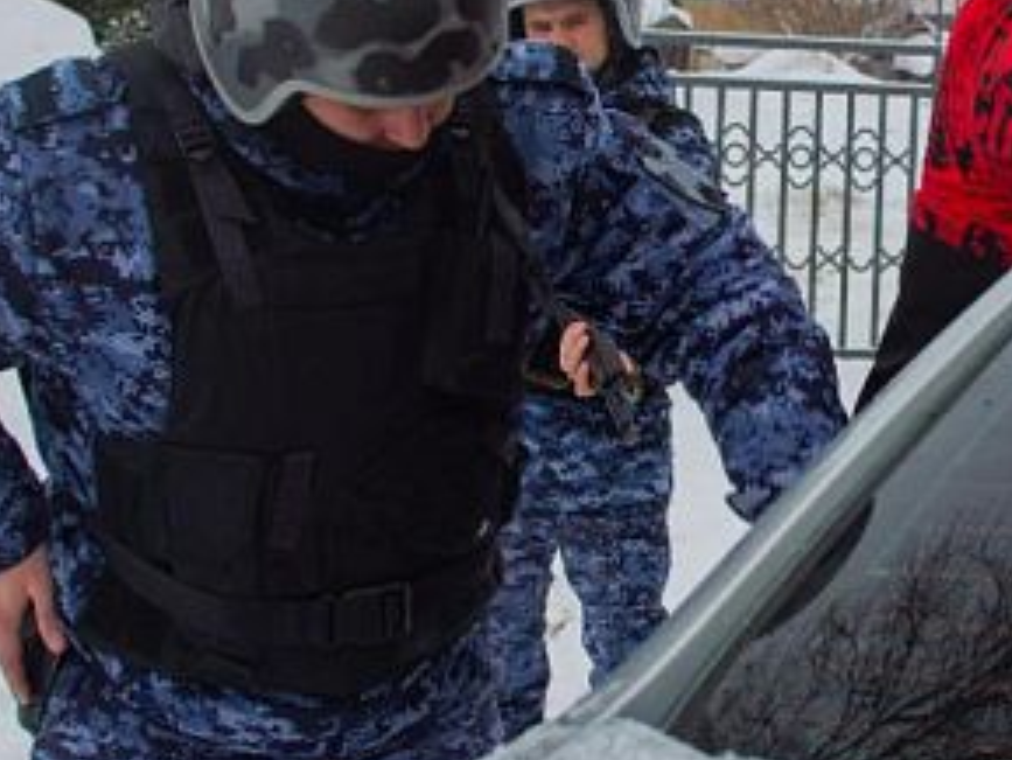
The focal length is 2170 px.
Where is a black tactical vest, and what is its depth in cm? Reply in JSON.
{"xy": [313, 422], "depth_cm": 187.0}
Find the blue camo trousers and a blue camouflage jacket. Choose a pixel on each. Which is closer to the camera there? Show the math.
Blue camo trousers: at (590, 537), depth: about 310.0 cm
Blue camouflage jacket: at (99, 327), depth: about 183.3 cm
Depths: 183.3 < 310.0
Answer: blue camouflage jacket
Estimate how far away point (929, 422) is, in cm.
173.8
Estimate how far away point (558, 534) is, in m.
3.119
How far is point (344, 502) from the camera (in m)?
1.894
